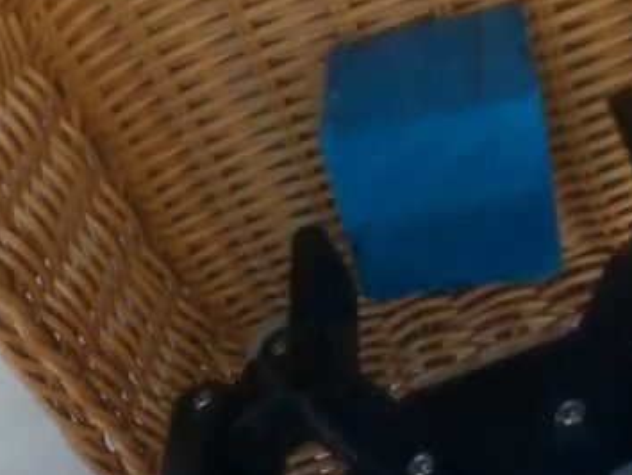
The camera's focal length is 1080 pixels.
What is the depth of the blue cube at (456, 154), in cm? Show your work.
Actual size: about 4.8 cm
Edges: (331, 180), (547, 137)
Size in pixels = sqrt((547 - 331)^2 + (180 - 137)^2) = 220 px
Depth = focal length * actual size / size in pixels = 1080 * 4.8 / 220 = 23.6 cm
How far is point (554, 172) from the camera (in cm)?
30.3
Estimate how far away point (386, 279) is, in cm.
25.7
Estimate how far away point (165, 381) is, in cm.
32.1
